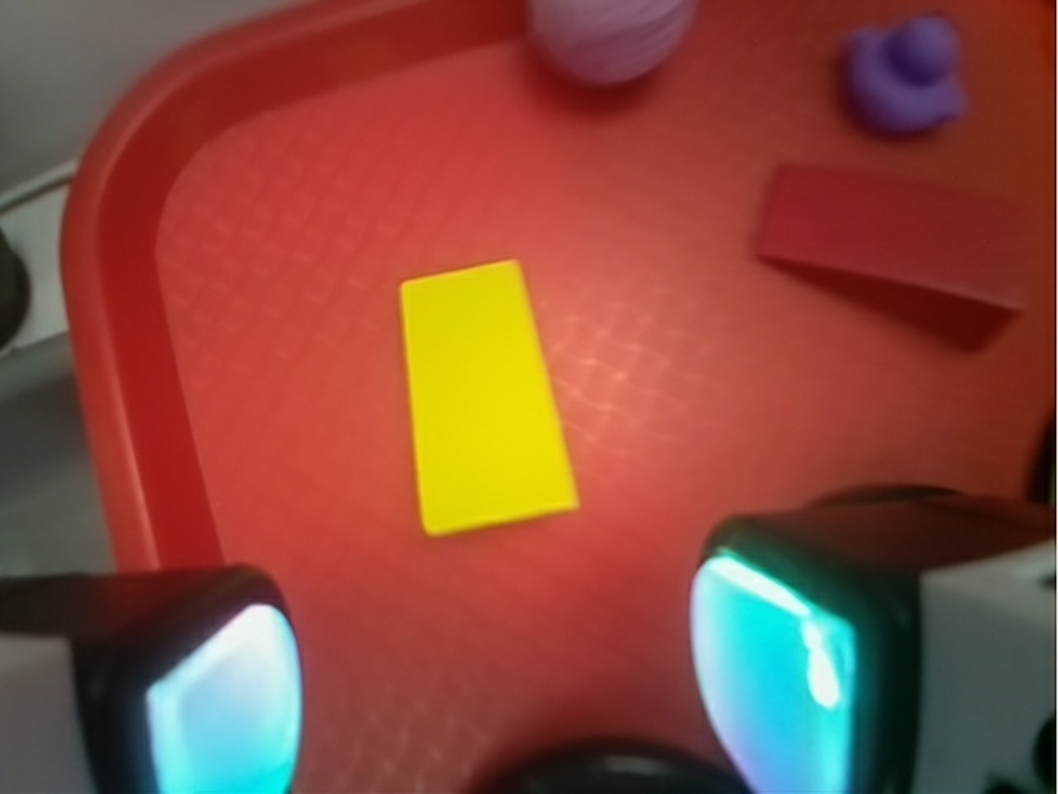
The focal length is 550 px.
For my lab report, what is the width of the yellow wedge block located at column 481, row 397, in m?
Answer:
0.030 metres
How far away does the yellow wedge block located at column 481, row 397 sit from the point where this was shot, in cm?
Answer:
11.5 centimetres
